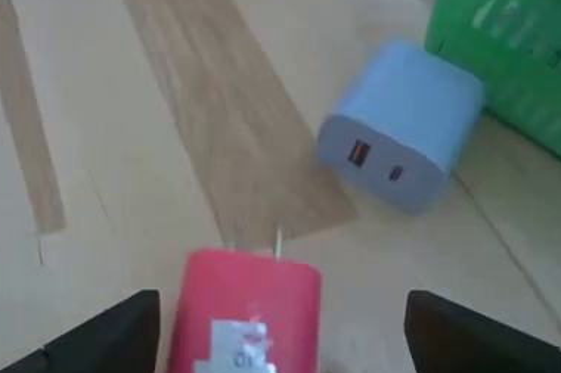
Width-wise, the pale lavender block located at 400,121 comes in at 0.04 meters.
The straight-line distance between the pink block located at 241,354 and the pale lavender block located at 400,121 is 0.09 meters.
Between the pink block located at 241,354 and the pale lavender block located at 400,121, the lens is nearest to the pink block.
